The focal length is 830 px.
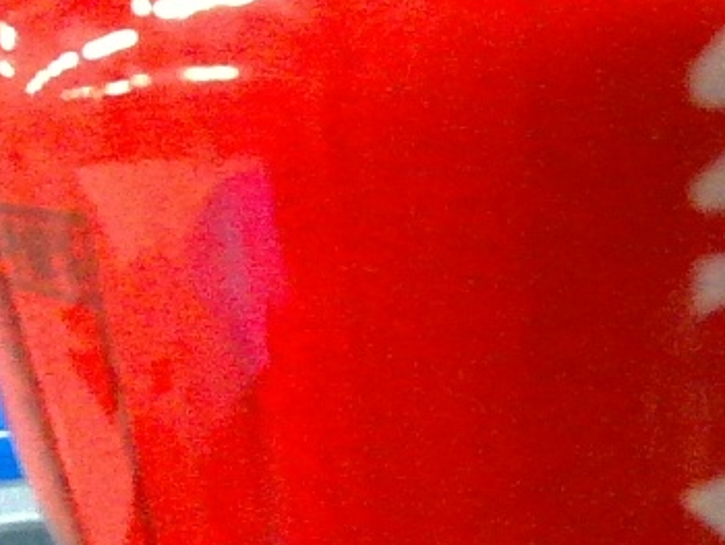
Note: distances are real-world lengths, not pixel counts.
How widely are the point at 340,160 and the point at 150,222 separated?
0.022 meters

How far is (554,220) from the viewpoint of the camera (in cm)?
7.8

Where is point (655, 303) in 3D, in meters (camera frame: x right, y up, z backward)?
(0.029, -0.003, -0.083)

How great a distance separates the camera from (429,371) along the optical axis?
76 millimetres

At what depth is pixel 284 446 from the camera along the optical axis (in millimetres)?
77

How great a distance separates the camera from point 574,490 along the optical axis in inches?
3.06

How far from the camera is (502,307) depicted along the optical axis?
3.03 inches

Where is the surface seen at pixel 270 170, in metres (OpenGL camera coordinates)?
(-0.009, 0.010, -0.082)

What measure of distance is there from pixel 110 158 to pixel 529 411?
54 millimetres

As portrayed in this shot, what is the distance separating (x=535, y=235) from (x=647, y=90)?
0.021 metres

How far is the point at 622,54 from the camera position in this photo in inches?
3.28

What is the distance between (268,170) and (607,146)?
0.111ft

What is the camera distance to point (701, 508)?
0.254 feet

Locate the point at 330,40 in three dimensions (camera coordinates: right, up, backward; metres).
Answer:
(-0.003, 0.025, -0.088)

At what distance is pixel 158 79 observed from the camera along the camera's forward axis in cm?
10.4

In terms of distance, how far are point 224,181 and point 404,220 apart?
0.064 ft

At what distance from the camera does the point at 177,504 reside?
75 mm

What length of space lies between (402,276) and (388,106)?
17mm
